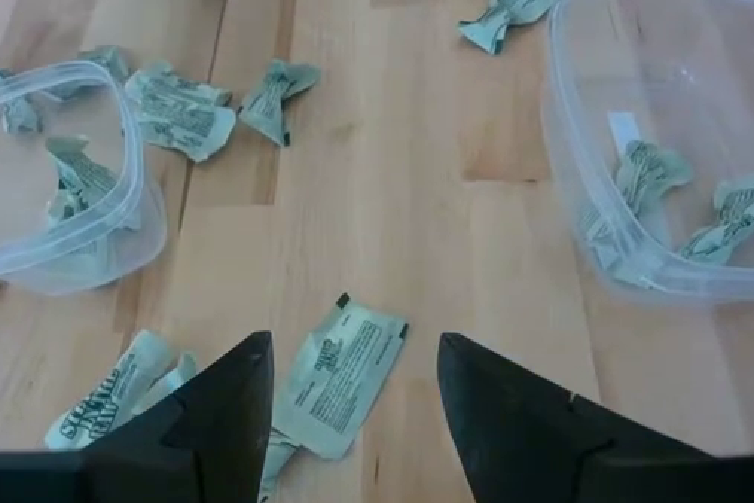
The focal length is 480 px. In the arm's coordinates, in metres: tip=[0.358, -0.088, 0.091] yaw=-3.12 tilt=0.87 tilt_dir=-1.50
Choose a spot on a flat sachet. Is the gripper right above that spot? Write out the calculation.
Flat sachet: at (339, 377)
Spot straight below the gripper: (354, 427)
Offset right in the image ≈ -0.005 m
Offset up in the image ≈ 0.018 m
Image right, in the arm's axes = (cos(yaw), sin(yaw)) = (cos(-3.12), sin(-3.12)) = (-1.000, -0.022)
Image up, in the arm's axes = (-sin(yaw), cos(yaw)) = (0.022, -1.000)
Move = offset right · image right + offset up · image up = -0.005 · (-1.000, -0.022) + 0.018 · (0.022, -1.000) = (0.005, -0.018) m
New position = tip + move = (0.358, -0.088) + (0.005, -0.018) = (0.363, -0.106) m
Length of the move = √(0.005² + (-0.018)²) = 0.019 m
Lined up (within 0.02 m)? 0.019 < 0.02, so yes
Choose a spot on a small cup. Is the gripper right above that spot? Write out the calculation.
Small cup: at (42, 176)
Spot straight below the gripper: (354, 427)
Offset right in the image ≈ -0.157 m
Offset up in the image ≈ 0.128 m
Image right, in the arm's axes = (cos(yaw), sin(yaw)) = (cos(-3.12), sin(-3.12)) = (-1.000, -0.022)
Image up, in the arm's axes = (-sin(yaw), cos(yaw)) = (0.022, -1.000)
Move = offset right · image right + offset up · image up = -0.157 · (-1.000, -0.022) + 0.128 · (0.022, -1.000) = (0.160, -0.125) m
New position = tip + move = (0.358, -0.088) + (0.160, -0.125) = (0.518, -0.213) m
Length of the move = √(0.160² + (-0.125)²) = 0.203 m
Lined up (within 0.02 m)? 0.203 ≥ 0.02, so no
